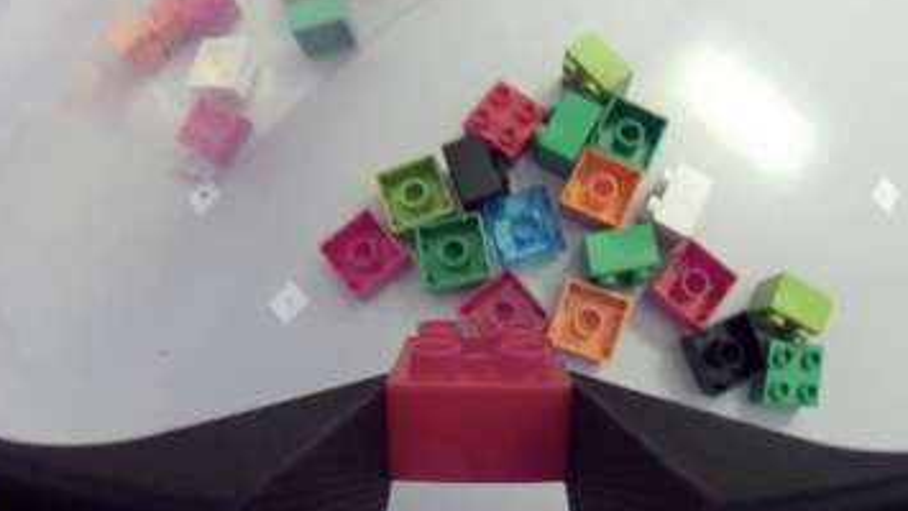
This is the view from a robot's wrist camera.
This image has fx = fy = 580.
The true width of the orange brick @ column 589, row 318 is 3.1 centimetres.
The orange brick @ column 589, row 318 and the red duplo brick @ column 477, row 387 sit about 16.9 centimetres from each other.
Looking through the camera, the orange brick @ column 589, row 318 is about 25.9 centimetres away.
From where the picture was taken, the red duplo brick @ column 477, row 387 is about 9.8 centimetres away.
